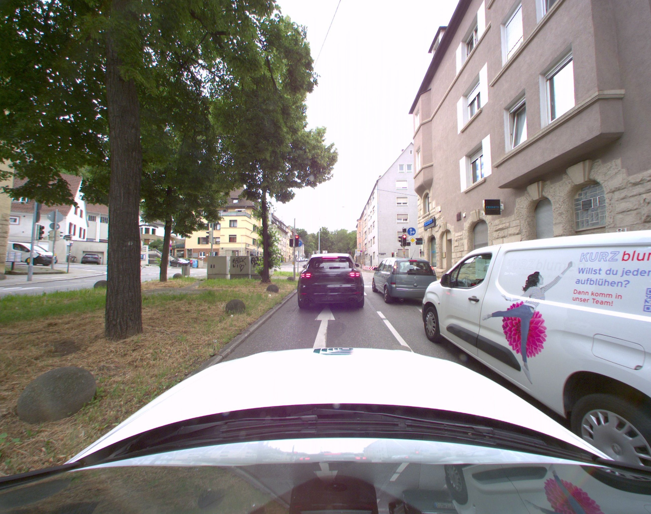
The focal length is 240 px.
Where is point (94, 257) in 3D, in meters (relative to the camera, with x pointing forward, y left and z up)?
(32.82, 31.81, -0.27)

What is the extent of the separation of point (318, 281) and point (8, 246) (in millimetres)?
18954

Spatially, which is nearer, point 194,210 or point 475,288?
point 475,288

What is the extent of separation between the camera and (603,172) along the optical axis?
6044 millimetres

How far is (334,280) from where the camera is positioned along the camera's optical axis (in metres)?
6.75

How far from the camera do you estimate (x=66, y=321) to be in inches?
170

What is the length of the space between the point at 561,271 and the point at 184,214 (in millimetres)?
12101

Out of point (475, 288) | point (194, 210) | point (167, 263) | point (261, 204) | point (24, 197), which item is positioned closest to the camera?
point (475, 288)

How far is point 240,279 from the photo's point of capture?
40.1ft

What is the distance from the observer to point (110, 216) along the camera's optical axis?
374 centimetres

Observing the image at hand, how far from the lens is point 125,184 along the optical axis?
3.84 metres

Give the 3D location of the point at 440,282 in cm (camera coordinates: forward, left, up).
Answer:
(415, -188, -45)

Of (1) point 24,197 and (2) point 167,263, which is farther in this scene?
(2) point 167,263

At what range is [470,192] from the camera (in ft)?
39.7

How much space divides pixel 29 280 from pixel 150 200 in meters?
9.40

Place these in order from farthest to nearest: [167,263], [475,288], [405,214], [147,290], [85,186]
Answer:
1. [167,263]
2. [405,214]
3. [147,290]
4. [85,186]
5. [475,288]

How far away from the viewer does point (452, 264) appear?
4.13 metres

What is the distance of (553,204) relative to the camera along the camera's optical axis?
745cm

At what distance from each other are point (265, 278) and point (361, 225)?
2222 inches

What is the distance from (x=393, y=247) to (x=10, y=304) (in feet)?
120

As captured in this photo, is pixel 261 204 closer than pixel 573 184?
No

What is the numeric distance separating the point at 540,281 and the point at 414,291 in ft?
18.5

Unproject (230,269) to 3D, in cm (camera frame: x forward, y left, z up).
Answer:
(1432, 584, -82)
